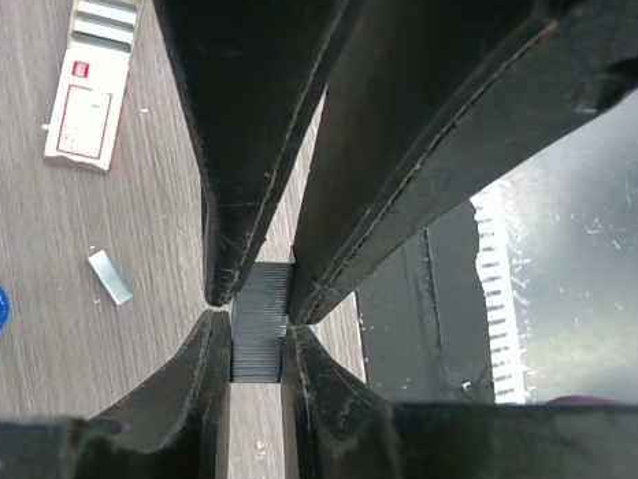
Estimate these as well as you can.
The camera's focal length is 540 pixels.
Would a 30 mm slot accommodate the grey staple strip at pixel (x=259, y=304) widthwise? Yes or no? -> Yes.
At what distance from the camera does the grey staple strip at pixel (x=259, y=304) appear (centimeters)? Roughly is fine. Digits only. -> 12
